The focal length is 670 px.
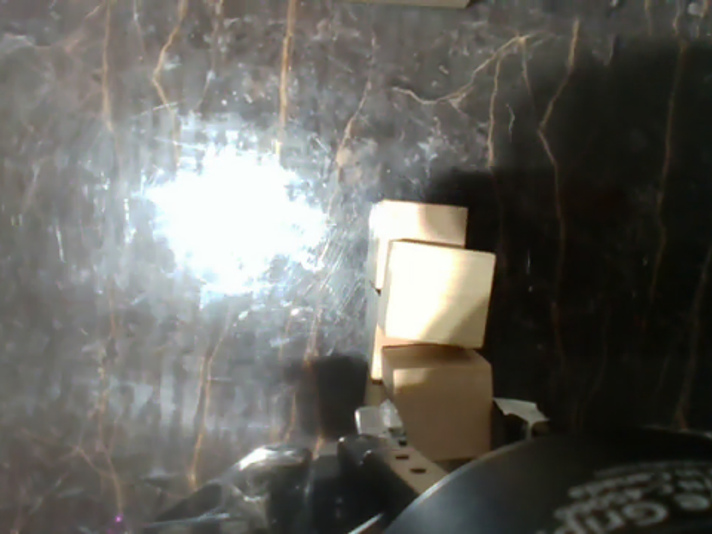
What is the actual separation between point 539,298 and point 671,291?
2.00 inches

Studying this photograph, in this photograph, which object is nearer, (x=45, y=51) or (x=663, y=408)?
(x=45, y=51)

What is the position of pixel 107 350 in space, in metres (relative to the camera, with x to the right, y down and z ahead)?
(-0.097, 0.033, 0.259)

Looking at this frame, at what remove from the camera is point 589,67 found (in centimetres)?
25.8

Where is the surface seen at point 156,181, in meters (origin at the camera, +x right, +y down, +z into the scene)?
(-0.076, -0.033, 0.255)

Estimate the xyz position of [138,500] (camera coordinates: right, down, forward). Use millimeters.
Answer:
(-86, 93, 263)

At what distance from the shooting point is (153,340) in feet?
0.850

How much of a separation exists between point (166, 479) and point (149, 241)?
0.095m

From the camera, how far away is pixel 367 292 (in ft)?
0.855

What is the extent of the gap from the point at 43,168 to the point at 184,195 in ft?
0.178

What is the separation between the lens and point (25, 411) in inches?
10.20

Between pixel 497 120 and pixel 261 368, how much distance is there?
0.132 meters

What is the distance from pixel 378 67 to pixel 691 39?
4.65 inches

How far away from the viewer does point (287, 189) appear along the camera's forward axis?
0.843 feet

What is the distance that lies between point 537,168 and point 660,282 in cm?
6.5

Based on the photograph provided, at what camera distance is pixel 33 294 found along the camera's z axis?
256mm

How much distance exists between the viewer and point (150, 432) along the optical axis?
262 millimetres

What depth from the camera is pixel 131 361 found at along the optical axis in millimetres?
259

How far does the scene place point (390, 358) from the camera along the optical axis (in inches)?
7.86
